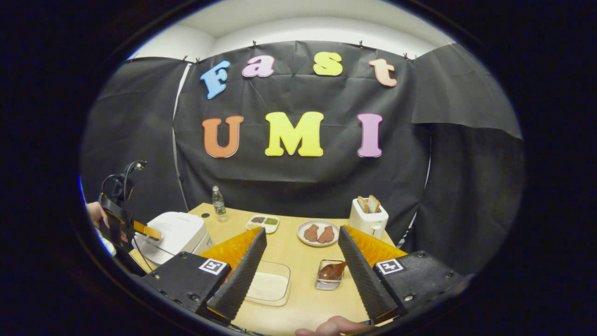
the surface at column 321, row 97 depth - 0.818 meters
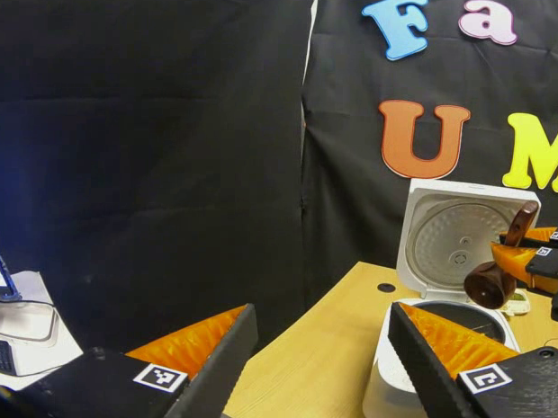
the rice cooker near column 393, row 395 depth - 0.248 meters
